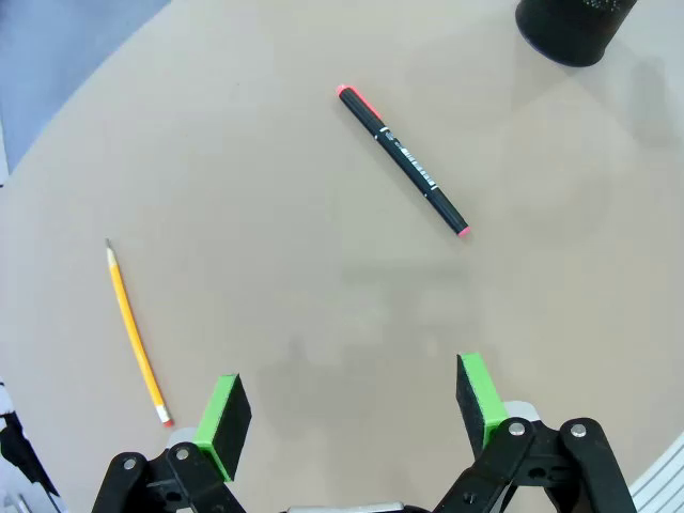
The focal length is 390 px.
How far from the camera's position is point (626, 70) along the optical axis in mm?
233

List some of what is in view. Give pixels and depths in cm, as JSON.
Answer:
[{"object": "black pen", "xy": [403, 160], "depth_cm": 24.5}, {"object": "yellow pencil", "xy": [135, 335], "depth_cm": 26.9}]

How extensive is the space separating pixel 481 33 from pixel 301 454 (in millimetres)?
342

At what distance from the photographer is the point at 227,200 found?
0.892 ft

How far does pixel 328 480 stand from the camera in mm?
241

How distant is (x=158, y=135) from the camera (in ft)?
0.948

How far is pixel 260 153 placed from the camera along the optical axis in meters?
0.271

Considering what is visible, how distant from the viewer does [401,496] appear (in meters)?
0.233

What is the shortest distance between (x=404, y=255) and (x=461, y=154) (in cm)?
8.0

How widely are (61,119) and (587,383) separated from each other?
53.7cm

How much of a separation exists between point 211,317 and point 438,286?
0.523 ft

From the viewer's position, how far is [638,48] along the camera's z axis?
0.760 ft

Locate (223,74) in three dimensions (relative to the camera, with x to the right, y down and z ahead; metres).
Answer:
(-0.102, -0.159, 0.285)

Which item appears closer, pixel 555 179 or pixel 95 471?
pixel 555 179

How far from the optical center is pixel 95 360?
27.9 centimetres

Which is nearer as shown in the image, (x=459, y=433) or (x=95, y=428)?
(x=459, y=433)

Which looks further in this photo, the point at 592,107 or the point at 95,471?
the point at 95,471

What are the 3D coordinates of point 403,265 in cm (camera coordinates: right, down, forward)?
(3.6, 0.0, 24.8)
